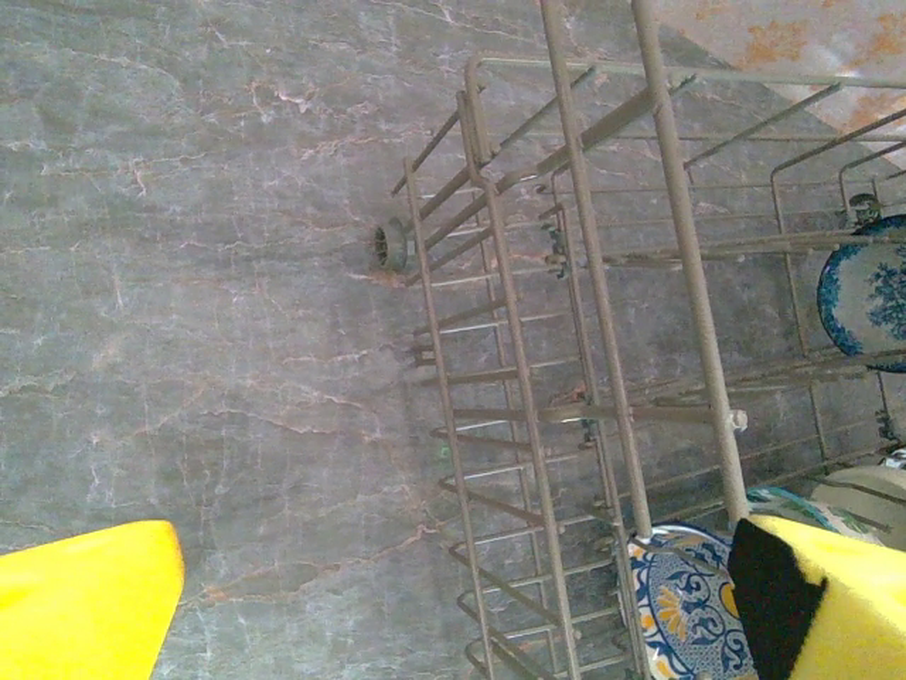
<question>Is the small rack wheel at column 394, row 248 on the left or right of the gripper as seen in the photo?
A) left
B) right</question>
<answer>A) left</answer>
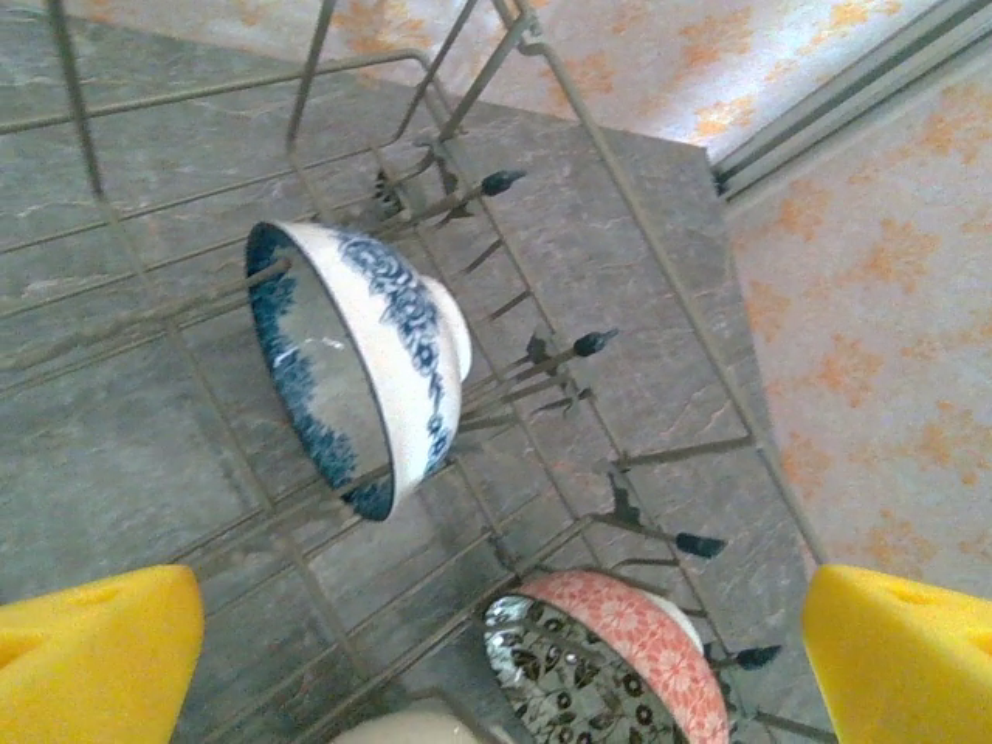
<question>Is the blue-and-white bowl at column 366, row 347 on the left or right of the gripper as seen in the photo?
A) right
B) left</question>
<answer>B) left</answer>
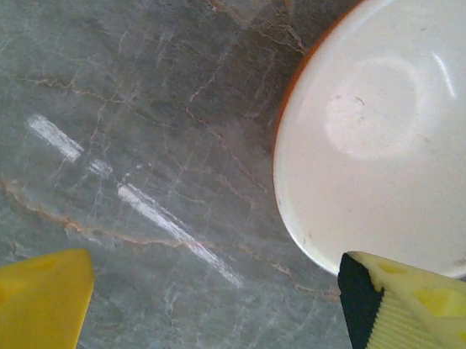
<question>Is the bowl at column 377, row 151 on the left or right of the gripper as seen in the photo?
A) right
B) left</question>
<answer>A) right</answer>
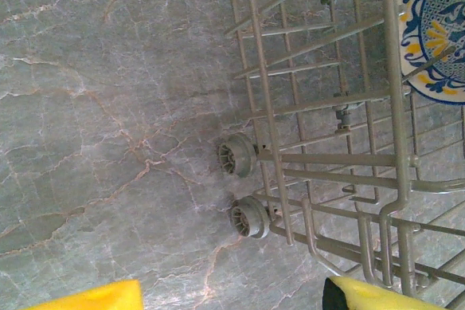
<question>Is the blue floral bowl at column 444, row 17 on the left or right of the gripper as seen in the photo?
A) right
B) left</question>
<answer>A) right</answer>
